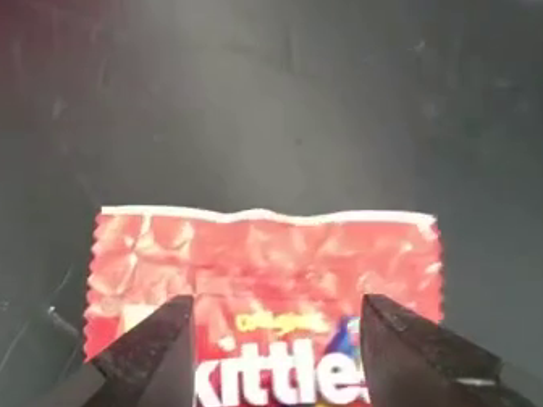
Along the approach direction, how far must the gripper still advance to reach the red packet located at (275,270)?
1.9 cm

